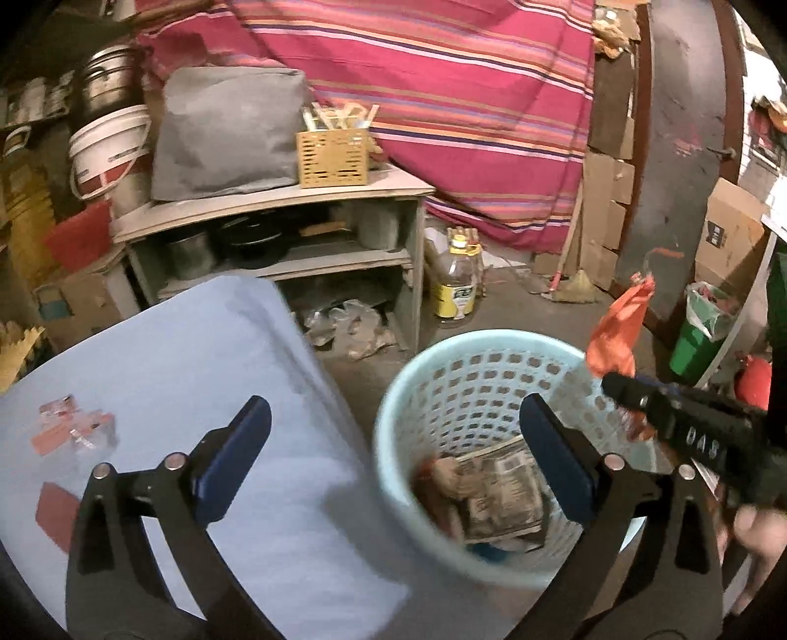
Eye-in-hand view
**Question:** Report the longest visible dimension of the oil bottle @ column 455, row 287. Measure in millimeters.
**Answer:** 322 mm

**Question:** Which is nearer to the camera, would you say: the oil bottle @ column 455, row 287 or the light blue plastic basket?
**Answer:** the light blue plastic basket

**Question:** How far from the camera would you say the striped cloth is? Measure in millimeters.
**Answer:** 815 mm

